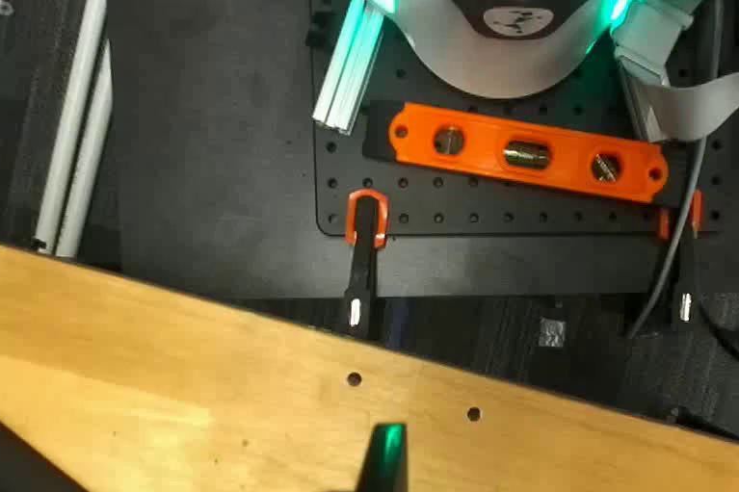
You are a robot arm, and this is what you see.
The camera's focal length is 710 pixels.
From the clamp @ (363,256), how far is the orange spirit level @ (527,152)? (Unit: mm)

approx. 137 mm

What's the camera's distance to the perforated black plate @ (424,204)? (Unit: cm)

approx. 52 cm

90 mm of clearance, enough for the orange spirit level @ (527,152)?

yes

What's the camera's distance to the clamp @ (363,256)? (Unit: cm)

approx. 50 cm

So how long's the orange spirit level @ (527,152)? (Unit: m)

approx. 0.23 m

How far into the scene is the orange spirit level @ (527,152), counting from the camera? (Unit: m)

approx. 0.50 m

